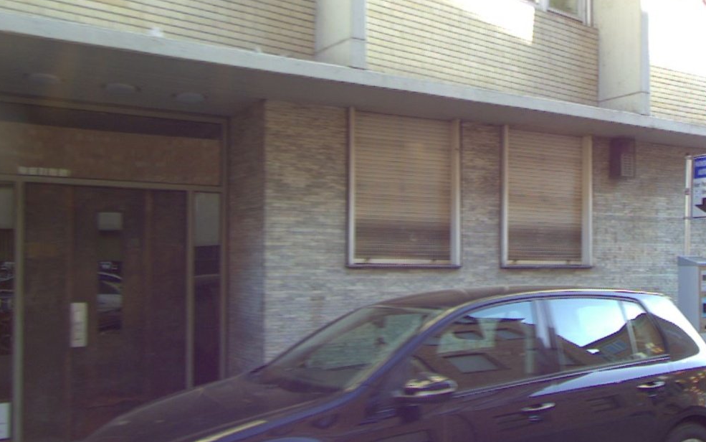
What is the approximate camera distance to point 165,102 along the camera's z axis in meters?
7.24

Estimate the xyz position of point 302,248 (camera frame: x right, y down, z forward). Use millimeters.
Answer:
(-470, 259, 6966)

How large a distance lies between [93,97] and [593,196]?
216 inches

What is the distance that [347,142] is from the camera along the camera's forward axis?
23.7 feet

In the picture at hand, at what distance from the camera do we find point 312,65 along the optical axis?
6212 millimetres

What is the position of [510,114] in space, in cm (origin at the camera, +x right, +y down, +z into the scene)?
(172, -112, 755)

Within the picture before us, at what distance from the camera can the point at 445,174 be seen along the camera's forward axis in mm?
7650

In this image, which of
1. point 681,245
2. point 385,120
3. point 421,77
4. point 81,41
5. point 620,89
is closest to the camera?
point 81,41

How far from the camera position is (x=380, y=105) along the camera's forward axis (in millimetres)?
7376

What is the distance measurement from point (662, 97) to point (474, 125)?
8.81 feet

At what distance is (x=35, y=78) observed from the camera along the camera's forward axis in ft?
21.8

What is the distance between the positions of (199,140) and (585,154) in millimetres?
4521

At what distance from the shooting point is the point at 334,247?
7077 millimetres

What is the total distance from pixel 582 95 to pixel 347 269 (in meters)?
3.58

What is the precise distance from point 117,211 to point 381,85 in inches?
110

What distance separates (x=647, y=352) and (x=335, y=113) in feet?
13.0

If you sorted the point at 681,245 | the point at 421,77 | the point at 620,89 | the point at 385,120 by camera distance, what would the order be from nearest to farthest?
the point at 421,77, the point at 385,120, the point at 620,89, the point at 681,245

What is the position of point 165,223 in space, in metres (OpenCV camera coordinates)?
(-1.81, 0.03, 7.23)

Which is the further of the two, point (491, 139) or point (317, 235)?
point (491, 139)

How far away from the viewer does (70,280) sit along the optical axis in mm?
6889

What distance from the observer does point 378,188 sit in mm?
7350

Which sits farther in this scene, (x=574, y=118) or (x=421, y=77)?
(x=574, y=118)
